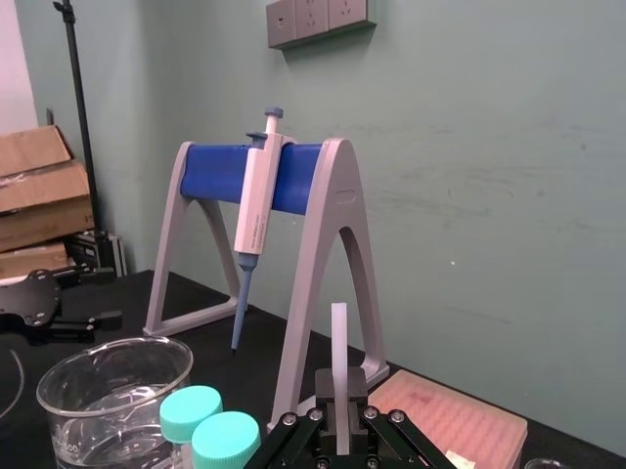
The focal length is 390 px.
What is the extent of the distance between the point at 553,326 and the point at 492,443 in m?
0.404

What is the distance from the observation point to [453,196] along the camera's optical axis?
677 millimetres

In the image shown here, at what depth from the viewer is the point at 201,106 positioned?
111.3 centimetres

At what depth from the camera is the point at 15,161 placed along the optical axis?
152.3cm

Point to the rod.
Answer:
[338, 336]

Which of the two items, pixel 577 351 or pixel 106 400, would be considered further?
pixel 577 351

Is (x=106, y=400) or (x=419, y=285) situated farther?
(x=419, y=285)

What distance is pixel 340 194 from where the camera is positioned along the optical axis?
1.150 ft

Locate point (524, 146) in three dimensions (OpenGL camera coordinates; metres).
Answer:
(0.320, 0.146, -0.589)

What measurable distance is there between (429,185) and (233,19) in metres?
0.667

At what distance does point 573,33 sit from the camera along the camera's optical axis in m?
0.525

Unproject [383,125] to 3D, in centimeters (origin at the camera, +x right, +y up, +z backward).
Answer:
(12.9, 22.2, -74.0)

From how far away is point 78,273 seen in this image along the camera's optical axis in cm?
41.8

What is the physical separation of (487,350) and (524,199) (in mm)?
276

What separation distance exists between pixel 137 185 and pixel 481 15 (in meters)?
1.309

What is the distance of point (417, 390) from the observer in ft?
1.135

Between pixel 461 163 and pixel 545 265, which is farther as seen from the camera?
pixel 461 163

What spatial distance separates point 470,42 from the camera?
0.611 meters
